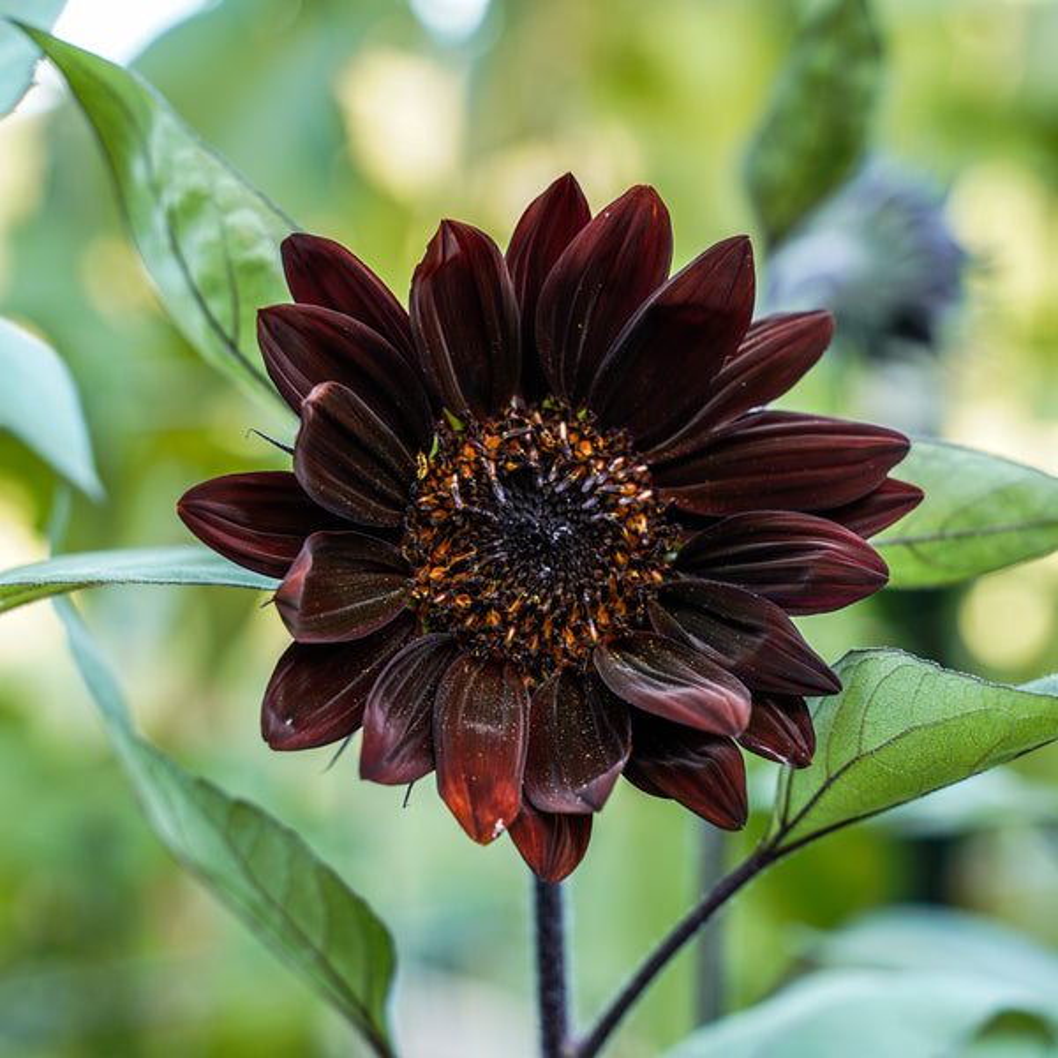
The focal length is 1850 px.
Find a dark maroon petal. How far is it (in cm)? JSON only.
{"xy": [782, 464], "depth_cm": 26.2}
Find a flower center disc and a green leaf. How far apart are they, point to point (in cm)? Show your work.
Flower center disc: at (535, 538), depth ≈ 29.2 cm
Green leaf: at (251, 864), depth ≈ 28.4 cm
Gap across the image ≈ 6.6 cm
Depth gap = 29.2 − 28.4 = 0.8 cm
Distance = √(gap across the image² + depth gap²) = √(6.6² + 0.8²) = 6.6 cm
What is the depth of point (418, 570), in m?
0.28
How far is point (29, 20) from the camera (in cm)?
26.1
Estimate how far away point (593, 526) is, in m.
0.29
